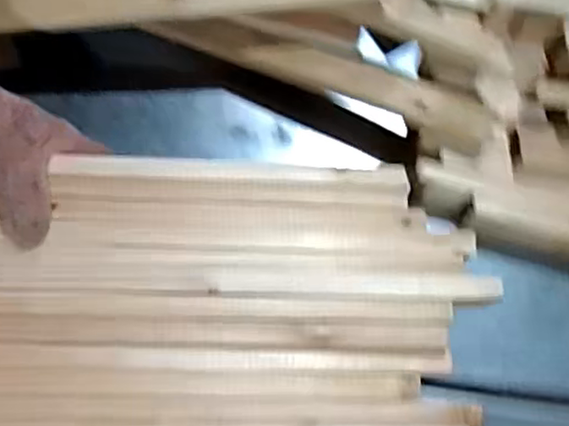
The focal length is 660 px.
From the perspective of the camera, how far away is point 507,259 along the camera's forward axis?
0.613 metres

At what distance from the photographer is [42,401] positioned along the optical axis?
42.8cm

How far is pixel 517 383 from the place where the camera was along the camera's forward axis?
1.932 feet

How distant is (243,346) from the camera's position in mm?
448

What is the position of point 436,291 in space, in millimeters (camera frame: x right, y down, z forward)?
(105, 54, 472)

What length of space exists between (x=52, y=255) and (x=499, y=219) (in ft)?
1.276

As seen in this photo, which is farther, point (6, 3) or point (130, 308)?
point (6, 3)

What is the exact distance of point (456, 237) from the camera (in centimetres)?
49.7

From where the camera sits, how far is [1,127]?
1.446 ft

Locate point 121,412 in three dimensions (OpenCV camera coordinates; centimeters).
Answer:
(-10.7, 13.0, 43.3)

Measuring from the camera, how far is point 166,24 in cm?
63.6

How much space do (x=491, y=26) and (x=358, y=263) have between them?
1.113 ft

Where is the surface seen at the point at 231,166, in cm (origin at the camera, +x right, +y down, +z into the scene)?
(-4.0, -3.5, 49.5)

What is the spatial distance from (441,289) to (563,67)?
0.291 metres

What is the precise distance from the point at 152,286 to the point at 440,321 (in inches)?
7.80

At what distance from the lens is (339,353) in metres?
0.454

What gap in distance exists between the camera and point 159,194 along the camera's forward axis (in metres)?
0.477

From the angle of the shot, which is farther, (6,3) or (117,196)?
(6,3)

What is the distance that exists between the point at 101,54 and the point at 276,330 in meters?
0.368

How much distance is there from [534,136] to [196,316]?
362 mm

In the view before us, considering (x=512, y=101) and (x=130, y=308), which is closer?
(x=130, y=308)
